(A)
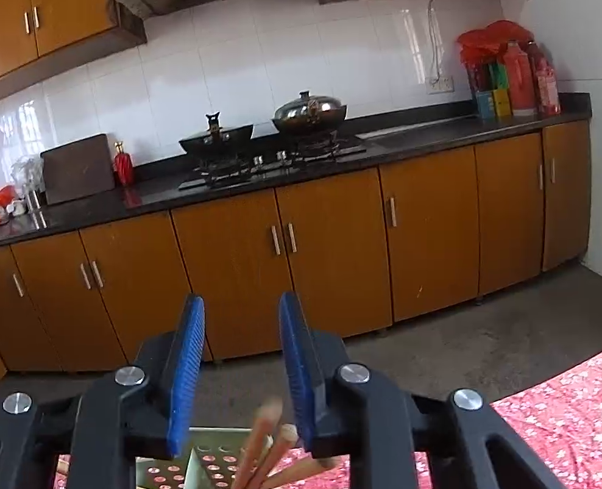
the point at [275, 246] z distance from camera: 1.3 m
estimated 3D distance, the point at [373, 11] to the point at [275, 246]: 1.2 m
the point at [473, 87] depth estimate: 1.6 m
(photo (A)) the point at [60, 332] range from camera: 1.3 m
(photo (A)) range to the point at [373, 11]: 1.6 m
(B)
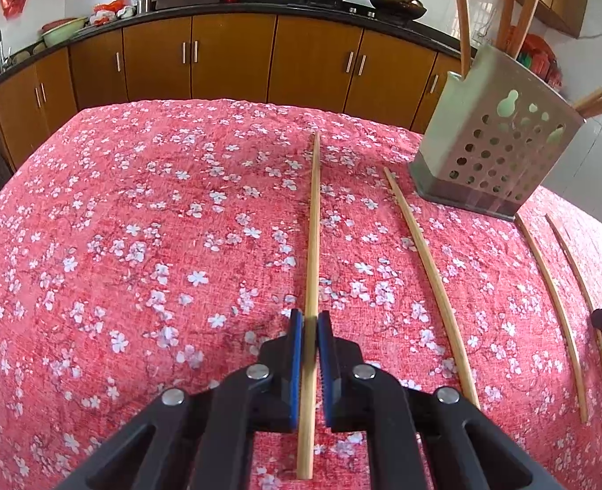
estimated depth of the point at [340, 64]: 1.0 m
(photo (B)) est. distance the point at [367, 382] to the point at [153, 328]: 0.1 m
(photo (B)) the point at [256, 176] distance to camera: 0.2 m
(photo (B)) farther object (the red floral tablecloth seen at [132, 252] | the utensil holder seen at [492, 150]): the utensil holder
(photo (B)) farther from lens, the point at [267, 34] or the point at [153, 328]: the point at [267, 34]
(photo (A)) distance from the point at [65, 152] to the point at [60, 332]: 0.9 m
